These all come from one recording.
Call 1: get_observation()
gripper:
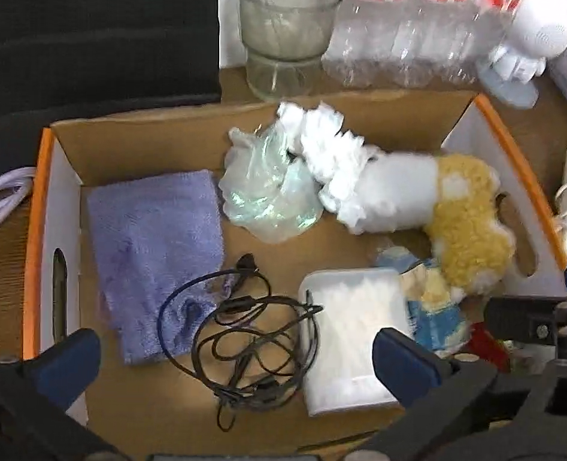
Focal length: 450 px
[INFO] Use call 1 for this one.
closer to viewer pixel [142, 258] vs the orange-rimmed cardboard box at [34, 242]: the orange-rimmed cardboard box at [34, 242]
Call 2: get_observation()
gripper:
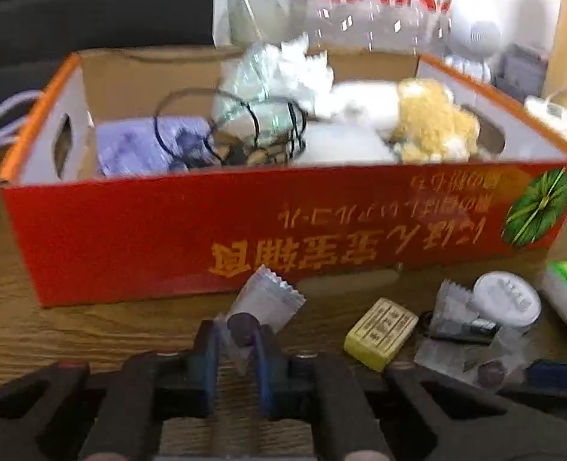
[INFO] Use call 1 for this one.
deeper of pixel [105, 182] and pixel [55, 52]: pixel [105, 182]
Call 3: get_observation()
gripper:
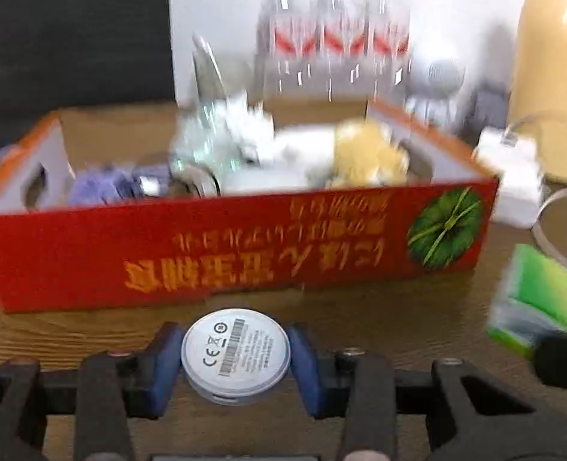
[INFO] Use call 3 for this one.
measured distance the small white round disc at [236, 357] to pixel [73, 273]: 0.14 meters
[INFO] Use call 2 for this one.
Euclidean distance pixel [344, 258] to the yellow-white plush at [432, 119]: 0.16 meters
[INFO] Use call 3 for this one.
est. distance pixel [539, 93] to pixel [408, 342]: 0.38 meters
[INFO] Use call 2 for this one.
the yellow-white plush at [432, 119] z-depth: 0.32 meters
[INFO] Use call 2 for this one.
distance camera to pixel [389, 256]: 0.23 meters
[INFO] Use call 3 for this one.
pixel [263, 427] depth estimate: 0.19 meters
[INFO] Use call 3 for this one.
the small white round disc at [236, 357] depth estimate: 0.13 meters
